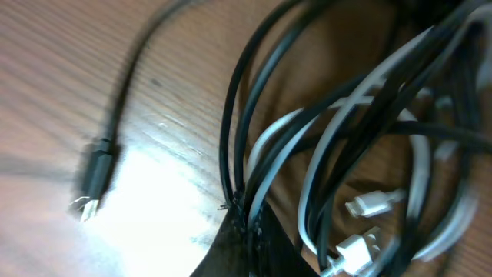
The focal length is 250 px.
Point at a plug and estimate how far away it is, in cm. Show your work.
Pixel: (101, 156)
Opposite edges: (81, 221), (106, 139)
Span in pixels = √((106 - 81)² + (221 - 139)²) = 86 px
Real span ≈ 5.0 cm
Depth = focal length × real span / span in pixels = 250 × 5.0 / 86 = 14.5 cm
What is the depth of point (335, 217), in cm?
14.1
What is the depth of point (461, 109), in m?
0.130
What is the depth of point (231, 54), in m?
0.133
